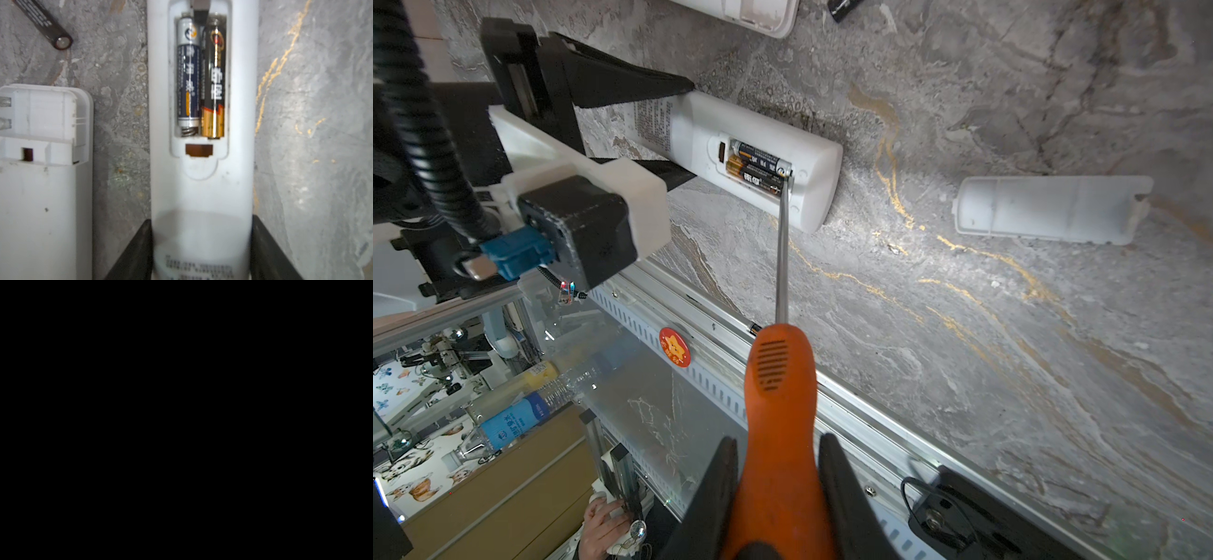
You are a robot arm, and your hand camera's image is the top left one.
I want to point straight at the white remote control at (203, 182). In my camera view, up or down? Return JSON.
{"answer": "up"}
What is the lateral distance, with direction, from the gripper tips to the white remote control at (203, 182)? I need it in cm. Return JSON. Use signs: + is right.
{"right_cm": 0.2}
